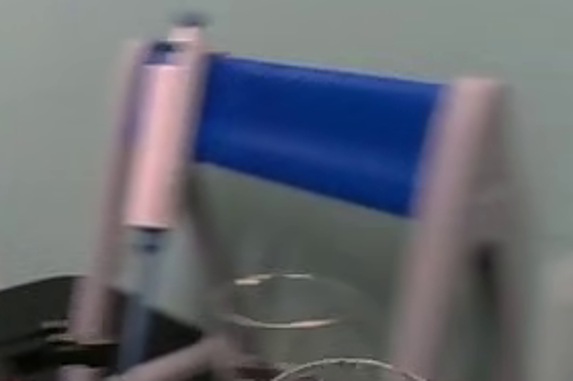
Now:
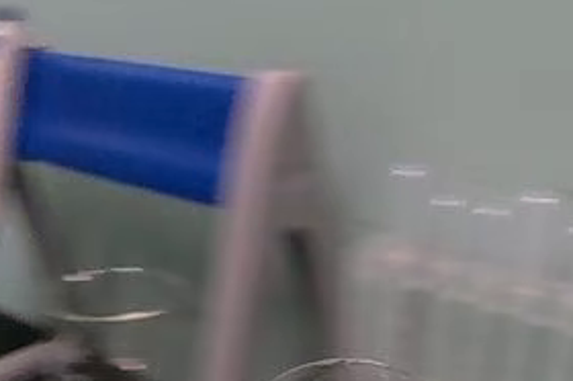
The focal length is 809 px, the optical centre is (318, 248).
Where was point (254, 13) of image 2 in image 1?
[438, 18]
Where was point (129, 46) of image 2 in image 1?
[302, 51]
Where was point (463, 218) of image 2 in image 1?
out of view
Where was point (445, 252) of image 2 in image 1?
out of view
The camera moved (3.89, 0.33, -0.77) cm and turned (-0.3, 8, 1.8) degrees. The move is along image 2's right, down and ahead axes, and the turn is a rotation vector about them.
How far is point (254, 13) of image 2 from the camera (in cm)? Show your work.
In image 1: (438, 18)
Lens distortion: small
Without the rotation = (438, 18) rotated by (0.3, -8, -1.8) degrees = (317, 14)
Disparity in x = 317 − 254 = 63 px
Pixels from centre = 317 − 318 = -1 px
Depth = (focal length × move right − pixels from centre × move ahead) / disparity = (809 × 3.89 − (-1) × (-0.77)) / 63 = (3147.01 − 0.77) / 63 = 3146.24 / 63 = 49.9 cm
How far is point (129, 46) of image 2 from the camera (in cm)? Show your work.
In image 1: (302, 51)
Lens distortion: small
Without the rotation = (302, 51) rotated by (0.3, -8, -1.8) degrees = (181, 46)
Disparity in x = 181 − 129 = 52 px
Pixels from centre = 181 − 318 = -137 px
Depth = (focal length × move right − pixels from centre × move ahead) / disparity = (809 × 3.89 − (-137) × (-0.77)) / 52 = (3147.01 − 105.49) / 52 = 3041.52 / 52 = 58.5 cm
